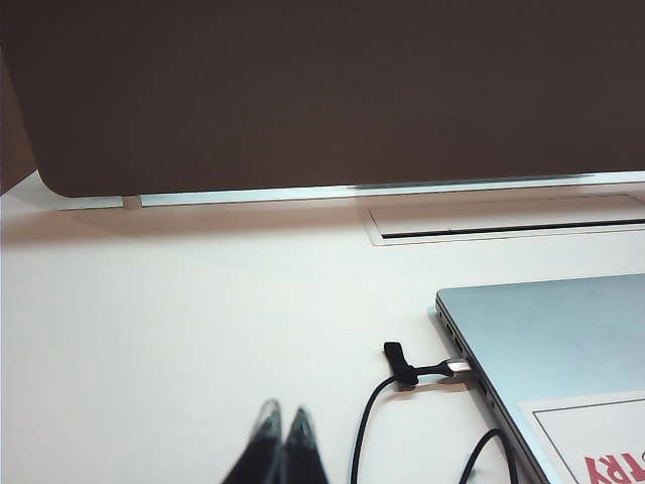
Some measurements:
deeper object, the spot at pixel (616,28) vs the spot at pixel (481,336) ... the spot at pixel (616,28)
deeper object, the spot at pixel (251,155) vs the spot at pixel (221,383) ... the spot at pixel (251,155)
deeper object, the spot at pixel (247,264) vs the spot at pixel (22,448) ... the spot at pixel (247,264)
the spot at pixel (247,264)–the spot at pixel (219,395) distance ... 18.5 cm
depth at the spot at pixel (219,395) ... 31.8 cm
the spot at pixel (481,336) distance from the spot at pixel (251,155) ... 38.1 cm
